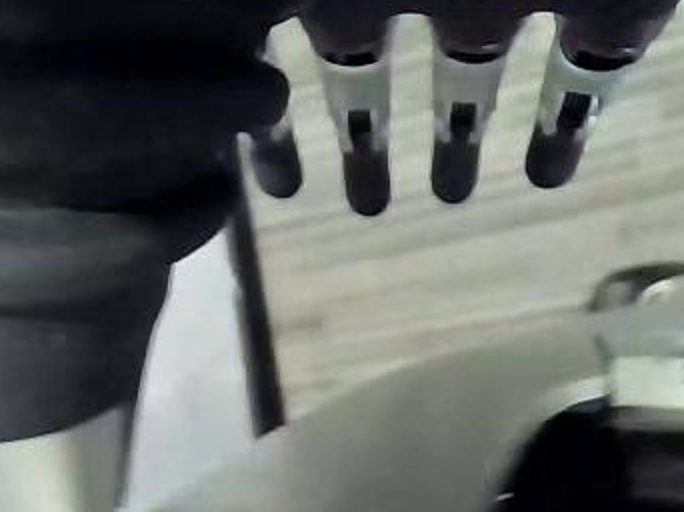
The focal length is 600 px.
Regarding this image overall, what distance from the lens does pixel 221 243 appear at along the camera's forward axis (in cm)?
64.8

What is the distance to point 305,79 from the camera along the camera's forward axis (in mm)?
694

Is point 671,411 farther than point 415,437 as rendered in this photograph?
Yes

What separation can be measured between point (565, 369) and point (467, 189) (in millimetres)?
61

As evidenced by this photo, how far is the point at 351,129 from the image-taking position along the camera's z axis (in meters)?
0.151

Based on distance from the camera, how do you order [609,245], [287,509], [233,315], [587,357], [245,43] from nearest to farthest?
[245,43]
[287,509]
[587,357]
[609,245]
[233,315]

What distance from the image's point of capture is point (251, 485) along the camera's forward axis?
0.099m

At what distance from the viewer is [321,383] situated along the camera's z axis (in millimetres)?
679

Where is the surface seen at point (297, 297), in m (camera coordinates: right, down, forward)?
(-0.050, 0.046, 0.697)

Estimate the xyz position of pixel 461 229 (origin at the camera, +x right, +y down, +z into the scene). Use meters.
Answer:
(0.118, -0.028, 0.595)

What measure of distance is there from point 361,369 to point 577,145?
523 millimetres

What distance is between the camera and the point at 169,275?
6.5 centimetres

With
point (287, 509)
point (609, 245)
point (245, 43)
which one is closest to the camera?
point (245, 43)

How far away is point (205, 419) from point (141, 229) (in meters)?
0.559

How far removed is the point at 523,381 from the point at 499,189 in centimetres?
45.6

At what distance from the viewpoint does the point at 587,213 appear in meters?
0.533

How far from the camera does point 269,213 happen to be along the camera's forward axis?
0.712 m

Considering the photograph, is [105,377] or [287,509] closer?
[105,377]

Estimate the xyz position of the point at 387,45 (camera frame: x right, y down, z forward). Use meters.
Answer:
(0.010, -0.047, 0.138)

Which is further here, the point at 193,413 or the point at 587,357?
the point at 193,413

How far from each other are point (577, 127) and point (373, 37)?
0.058m

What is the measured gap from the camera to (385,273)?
2.103 feet

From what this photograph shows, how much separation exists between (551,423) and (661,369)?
4.4 centimetres
